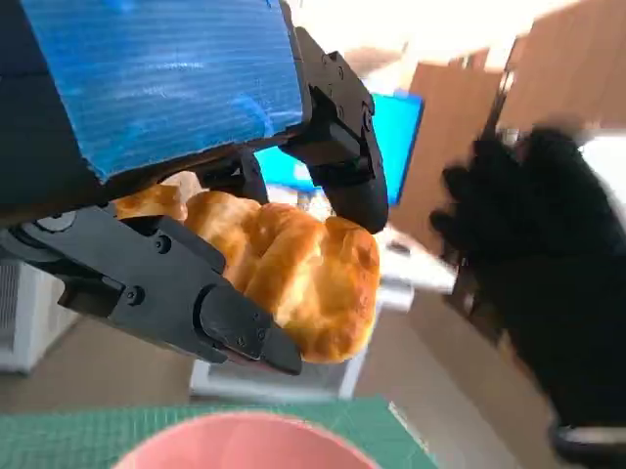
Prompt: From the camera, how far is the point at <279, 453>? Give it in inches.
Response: 11.3 in from the camera.

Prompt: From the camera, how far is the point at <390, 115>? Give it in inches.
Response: 49.7 in from the camera.

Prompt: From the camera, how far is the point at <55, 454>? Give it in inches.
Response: 12.3 in from the camera.

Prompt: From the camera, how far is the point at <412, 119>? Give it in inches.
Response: 50.5 in from the camera.

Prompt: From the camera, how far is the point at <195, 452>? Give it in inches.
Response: 10.3 in from the camera.

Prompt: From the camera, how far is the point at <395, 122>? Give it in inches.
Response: 50.1 in from the camera.

